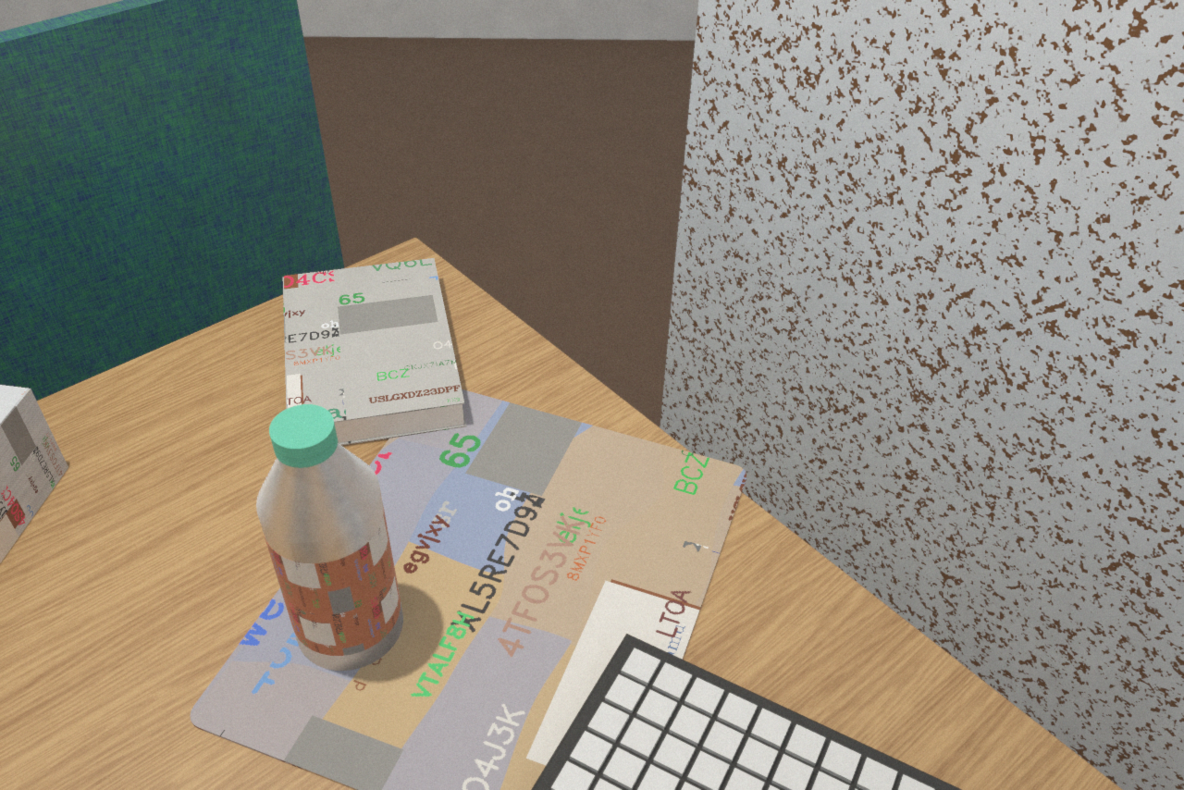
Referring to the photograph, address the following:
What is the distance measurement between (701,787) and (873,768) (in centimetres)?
8.8

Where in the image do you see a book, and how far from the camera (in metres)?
[372, 350], 0.741 metres

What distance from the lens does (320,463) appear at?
49.0cm

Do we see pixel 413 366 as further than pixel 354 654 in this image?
Yes

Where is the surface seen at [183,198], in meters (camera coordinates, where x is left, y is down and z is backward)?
(0.364, -0.175, -0.916)

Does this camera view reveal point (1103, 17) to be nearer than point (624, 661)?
No

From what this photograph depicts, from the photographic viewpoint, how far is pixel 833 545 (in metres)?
1.20

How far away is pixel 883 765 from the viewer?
20.56 inches

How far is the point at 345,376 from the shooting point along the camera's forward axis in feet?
2.36

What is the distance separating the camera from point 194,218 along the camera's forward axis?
0.93 metres

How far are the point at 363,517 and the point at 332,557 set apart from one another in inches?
0.98

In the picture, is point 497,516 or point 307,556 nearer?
point 307,556

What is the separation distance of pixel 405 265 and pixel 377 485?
33.1 centimetres

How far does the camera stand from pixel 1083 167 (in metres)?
0.77

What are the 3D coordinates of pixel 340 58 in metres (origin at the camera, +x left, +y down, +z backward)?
(0.681, -0.911, -2.786)

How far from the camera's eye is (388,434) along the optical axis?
709 mm

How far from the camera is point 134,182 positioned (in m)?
0.88

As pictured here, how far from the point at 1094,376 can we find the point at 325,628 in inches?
25.16
